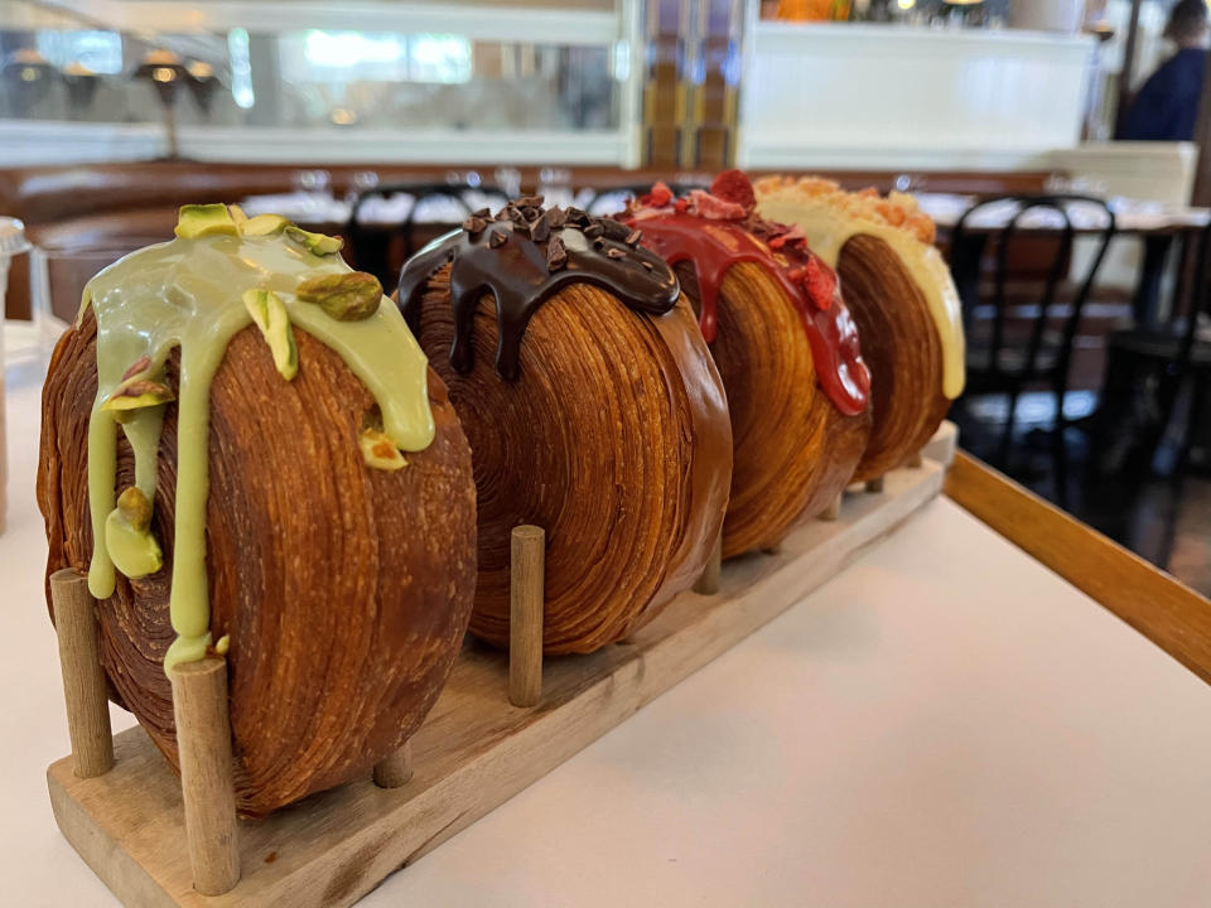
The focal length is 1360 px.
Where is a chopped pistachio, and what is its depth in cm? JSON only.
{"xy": [274, 328], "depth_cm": 23.9}
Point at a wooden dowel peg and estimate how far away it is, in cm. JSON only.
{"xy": [206, 772], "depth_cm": 24.8}
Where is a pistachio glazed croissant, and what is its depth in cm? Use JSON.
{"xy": [260, 498], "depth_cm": 23.8}
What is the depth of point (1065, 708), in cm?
35.3
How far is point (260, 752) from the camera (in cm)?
25.6
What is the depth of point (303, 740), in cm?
25.3
